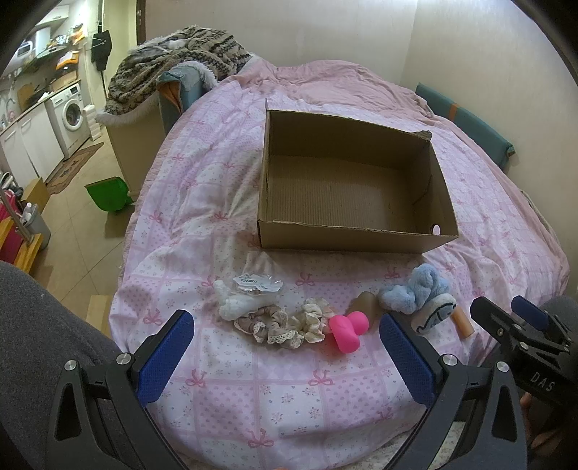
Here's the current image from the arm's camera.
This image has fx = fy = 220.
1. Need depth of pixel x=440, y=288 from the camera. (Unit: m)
0.220 m
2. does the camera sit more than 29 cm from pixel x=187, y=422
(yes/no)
no
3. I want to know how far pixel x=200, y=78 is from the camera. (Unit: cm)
52.1 cm
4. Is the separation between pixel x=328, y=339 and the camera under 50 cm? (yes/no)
yes
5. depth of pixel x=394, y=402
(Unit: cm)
17.1 cm
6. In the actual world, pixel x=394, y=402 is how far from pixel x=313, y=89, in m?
1.335 m
